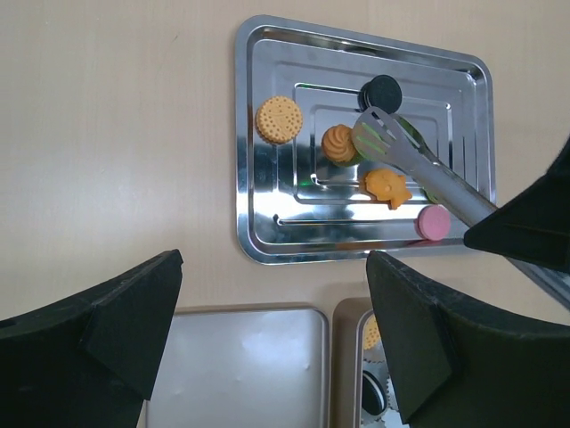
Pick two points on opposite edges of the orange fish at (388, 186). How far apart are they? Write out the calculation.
Physical size ≈ 5.6 cm
Opposite edges: (371, 170), (404, 202)
Size in the image = √((404 − 371)² + (202 − 170)²) = 46 px
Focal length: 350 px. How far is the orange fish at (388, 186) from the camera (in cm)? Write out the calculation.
Distance from the camera = focal length × physical size ÷ size in the image = 350 × 5.6 ÷ 46 = 42.6 cm
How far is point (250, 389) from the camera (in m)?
0.356
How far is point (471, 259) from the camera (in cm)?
46.0
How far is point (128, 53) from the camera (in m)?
0.325
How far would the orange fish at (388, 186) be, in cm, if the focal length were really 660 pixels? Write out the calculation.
Distance from the camera = focal length × physical size ÷ size in the image = 660 × 5.6 ÷ 46 = 80.3 cm
